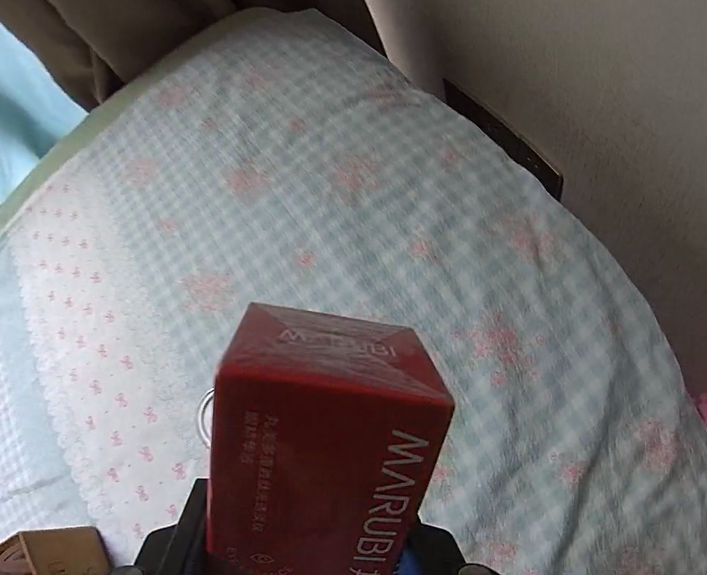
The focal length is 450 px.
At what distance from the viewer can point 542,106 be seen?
47.3 cm

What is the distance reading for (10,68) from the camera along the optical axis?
1.948 feet

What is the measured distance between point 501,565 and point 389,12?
729 millimetres

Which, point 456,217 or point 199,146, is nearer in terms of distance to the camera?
point 456,217

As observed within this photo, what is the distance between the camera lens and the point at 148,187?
1.580ft

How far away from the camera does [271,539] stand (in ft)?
0.253

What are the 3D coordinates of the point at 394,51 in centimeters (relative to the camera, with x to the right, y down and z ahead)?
(8.2, -41.7, 70.2)

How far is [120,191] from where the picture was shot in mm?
494

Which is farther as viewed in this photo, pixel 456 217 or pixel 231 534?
pixel 456 217

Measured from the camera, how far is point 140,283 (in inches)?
17.06

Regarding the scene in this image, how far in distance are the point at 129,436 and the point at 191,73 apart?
469 mm

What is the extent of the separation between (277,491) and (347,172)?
37.5 centimetres

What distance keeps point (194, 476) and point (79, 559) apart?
0.147 metres

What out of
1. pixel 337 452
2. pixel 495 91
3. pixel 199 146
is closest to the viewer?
pixel 337 452

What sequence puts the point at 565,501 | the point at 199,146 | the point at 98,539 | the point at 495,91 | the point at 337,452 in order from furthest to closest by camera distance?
the point at 495,91 > the point at 199,146 > the point at 98,539 > the point at 565,501 > the point at 337,452

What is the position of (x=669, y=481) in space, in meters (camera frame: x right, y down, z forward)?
(0.252, 0.129, 0.257)

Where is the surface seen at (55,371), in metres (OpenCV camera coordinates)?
(-0.341, 0.083, 0.424)

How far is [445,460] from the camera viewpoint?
303 millimetres

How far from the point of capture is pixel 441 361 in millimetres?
330

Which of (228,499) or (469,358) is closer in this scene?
(228,499)

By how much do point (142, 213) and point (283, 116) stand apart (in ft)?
0.634

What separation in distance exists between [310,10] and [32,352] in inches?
24.45

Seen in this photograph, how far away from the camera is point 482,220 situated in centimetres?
37.0
